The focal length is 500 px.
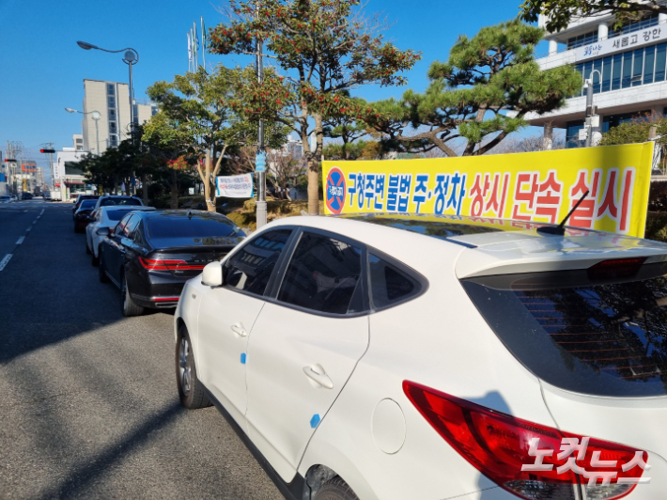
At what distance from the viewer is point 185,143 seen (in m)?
23.7

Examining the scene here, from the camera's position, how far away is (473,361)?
156 centimetres

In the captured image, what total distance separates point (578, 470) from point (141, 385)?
4.03 meters

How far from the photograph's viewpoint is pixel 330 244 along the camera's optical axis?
250 centimetres

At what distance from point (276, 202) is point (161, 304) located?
20.4m

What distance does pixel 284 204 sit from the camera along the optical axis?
2481cm

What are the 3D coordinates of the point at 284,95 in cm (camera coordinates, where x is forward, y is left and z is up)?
(1316, 131, 410)

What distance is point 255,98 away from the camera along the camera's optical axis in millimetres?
13078

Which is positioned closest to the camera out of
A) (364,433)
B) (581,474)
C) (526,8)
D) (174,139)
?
(581,474)

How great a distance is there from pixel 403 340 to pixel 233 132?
71.9 feet

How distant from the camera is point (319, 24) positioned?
12.5m

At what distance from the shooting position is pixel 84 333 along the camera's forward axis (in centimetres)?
618

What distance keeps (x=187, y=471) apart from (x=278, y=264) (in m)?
1.50

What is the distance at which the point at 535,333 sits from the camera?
62.2 inches

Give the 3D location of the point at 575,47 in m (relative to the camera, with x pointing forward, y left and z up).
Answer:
(40.25, -19.62, 16.42)

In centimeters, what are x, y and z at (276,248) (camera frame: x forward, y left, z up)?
(297, 34, 1)

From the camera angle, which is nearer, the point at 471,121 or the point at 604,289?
the point at 604,289

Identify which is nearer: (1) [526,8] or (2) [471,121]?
(1) [526,8]

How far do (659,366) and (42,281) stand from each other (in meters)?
10.3

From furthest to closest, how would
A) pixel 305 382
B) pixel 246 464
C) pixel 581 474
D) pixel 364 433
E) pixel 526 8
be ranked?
pixel 526 8 → pixel 246 464 → pixel 305 382 → pixel 364 433 → pixel 581 474

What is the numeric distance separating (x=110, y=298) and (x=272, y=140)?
15112 millimetres

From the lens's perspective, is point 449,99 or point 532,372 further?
point 449,99

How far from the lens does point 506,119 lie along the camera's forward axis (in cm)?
1347
